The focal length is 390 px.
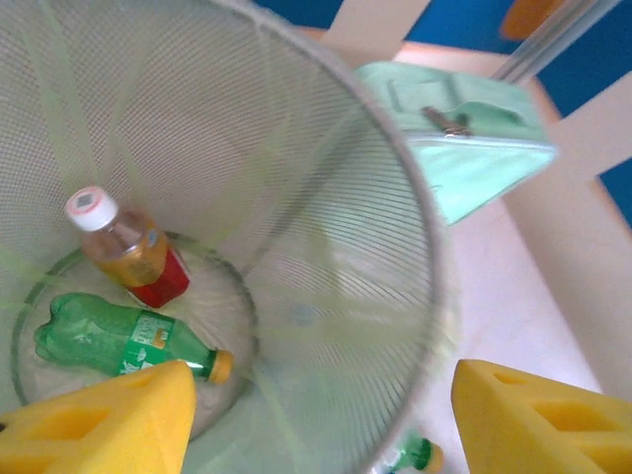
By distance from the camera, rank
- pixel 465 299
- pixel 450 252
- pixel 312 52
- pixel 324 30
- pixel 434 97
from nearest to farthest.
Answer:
pixel 450 252
pixel 312 52
pixel 434 97
pixel 324 30
pixel 465 299

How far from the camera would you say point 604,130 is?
0.603 m

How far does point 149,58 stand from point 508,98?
1.075ft

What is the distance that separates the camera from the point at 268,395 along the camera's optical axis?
0.301 m

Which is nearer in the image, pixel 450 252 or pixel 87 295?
pixel 450 252

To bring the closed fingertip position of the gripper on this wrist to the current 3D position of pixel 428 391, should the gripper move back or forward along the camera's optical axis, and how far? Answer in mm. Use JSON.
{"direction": "forward", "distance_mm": 63}

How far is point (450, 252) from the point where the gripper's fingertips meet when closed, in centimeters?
12.3

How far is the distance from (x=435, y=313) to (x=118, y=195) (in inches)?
10.75

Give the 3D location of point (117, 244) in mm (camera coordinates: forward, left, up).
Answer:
(281, 145, -6)

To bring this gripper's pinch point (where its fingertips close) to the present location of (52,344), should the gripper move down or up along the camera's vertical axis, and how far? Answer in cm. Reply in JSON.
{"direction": "down", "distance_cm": 5.5}

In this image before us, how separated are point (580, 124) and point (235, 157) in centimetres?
60.9

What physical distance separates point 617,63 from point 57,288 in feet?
2.591

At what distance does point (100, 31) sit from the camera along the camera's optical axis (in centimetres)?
20.2

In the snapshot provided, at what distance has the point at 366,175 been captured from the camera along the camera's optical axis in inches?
9.23

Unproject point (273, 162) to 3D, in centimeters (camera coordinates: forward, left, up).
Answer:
(28.5, 3.2, 5.4)

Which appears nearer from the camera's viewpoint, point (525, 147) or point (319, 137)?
point (319, 137)

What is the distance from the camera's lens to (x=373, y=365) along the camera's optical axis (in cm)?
18.6

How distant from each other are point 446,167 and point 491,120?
59mm

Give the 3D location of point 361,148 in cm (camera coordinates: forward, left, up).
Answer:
(23.1, -2.7, 5.2)

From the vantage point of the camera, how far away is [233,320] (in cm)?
41.6

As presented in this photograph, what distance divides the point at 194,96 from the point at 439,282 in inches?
7.56

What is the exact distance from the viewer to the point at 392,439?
143 millimetres

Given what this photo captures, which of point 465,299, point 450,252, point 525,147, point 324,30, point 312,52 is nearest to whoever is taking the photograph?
point 450,252

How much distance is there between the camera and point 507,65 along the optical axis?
2.255ft

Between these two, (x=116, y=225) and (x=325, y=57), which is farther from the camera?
(x=116, y=225)

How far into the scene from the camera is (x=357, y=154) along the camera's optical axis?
0.769 ft

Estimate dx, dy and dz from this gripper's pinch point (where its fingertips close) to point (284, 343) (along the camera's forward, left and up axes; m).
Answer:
(0.240, 0.029, -0.057)
